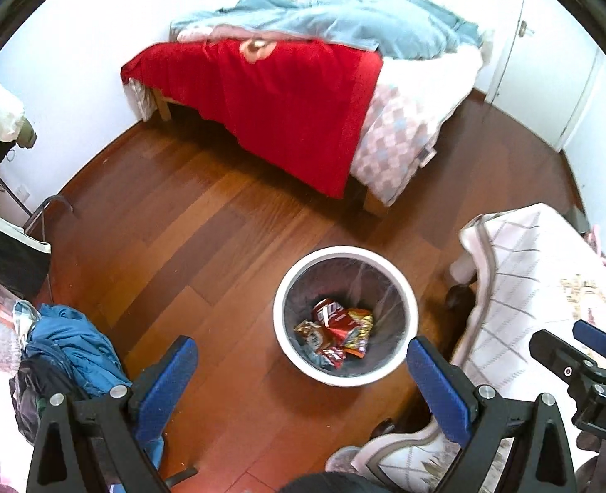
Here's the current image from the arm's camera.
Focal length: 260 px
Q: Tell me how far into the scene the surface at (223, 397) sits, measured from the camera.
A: 21.9 inches.
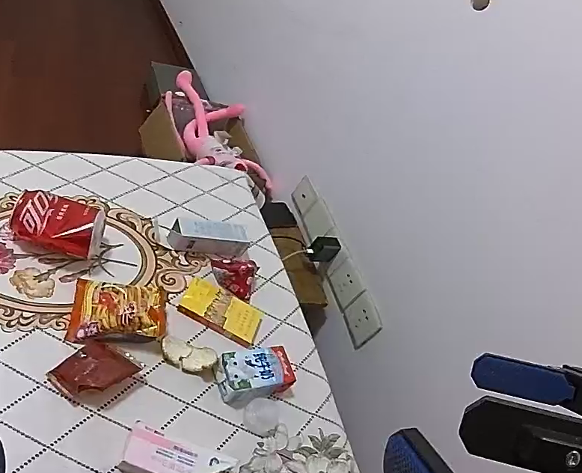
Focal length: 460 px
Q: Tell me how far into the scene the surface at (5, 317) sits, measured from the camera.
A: 16.4 inches.
